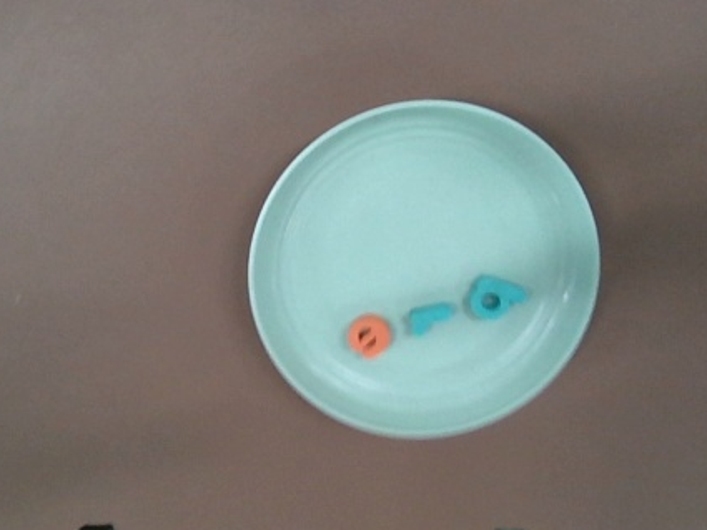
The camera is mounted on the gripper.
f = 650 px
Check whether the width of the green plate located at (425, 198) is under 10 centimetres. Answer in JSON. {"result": false}
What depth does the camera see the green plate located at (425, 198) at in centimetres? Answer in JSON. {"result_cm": 36.8}
